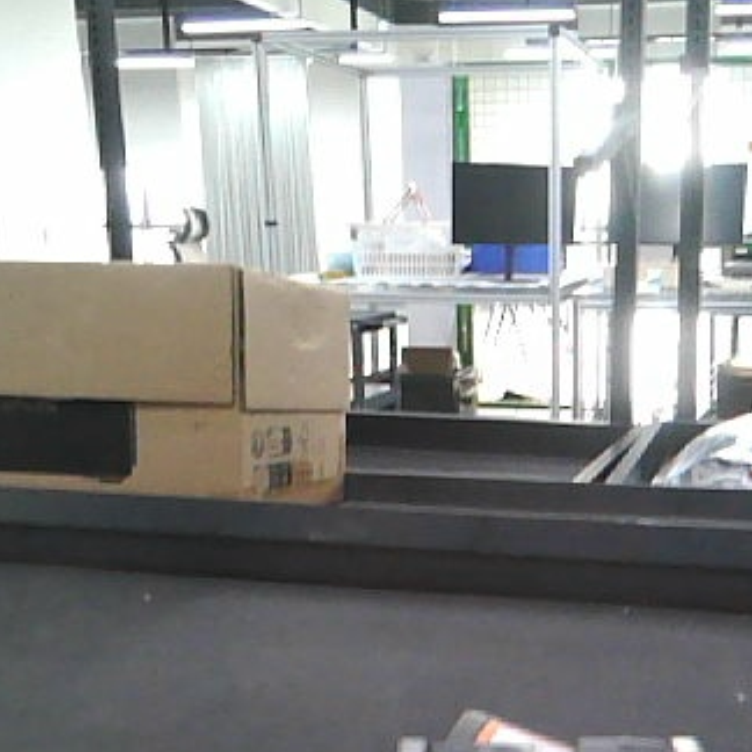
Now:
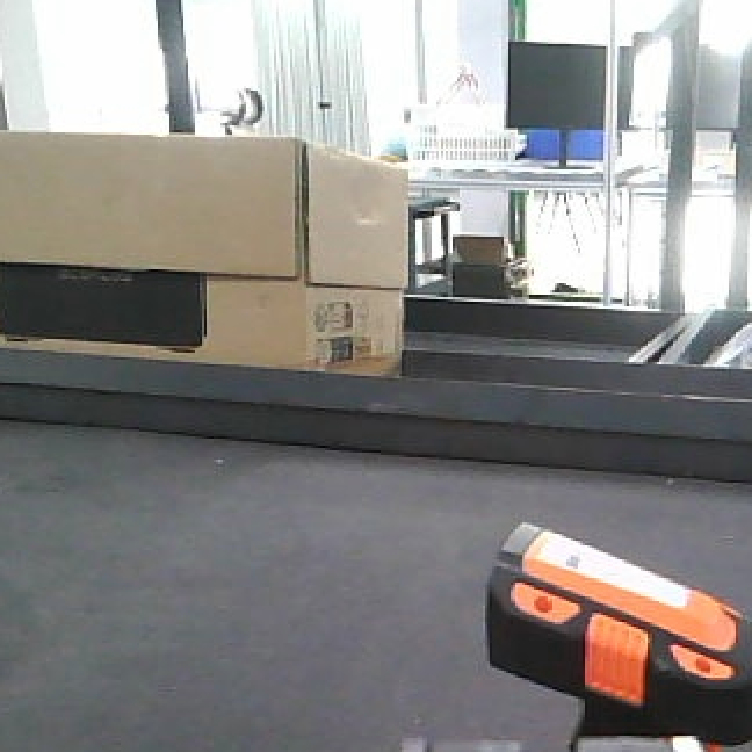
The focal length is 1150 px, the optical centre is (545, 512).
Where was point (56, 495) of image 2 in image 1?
out of view
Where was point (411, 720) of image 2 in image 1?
out of view
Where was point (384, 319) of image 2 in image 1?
[325, 442]
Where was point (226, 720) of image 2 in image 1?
out of view
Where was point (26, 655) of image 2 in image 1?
out of view
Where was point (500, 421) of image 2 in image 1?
[446, 549]
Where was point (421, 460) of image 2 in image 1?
[364, 591]
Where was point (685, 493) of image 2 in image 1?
[642, 622]
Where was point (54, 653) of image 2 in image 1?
out of view
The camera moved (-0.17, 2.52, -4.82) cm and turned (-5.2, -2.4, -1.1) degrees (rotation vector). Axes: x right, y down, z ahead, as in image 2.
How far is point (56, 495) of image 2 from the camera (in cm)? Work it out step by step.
Match in image 1: out of view, so can't triangulate
Depth ≈ 103.3 cm
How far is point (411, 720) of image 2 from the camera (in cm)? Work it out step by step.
Match in image 1: out of view, so can't triangulate
Depth ≈ 66.1 cm
